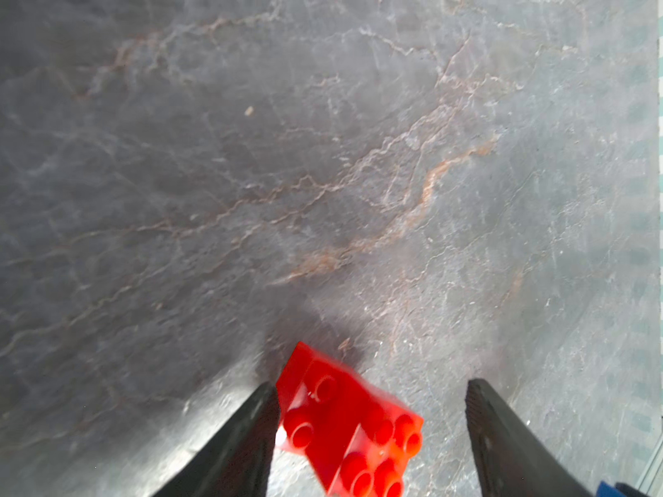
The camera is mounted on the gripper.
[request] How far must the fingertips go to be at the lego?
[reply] 1.3cm
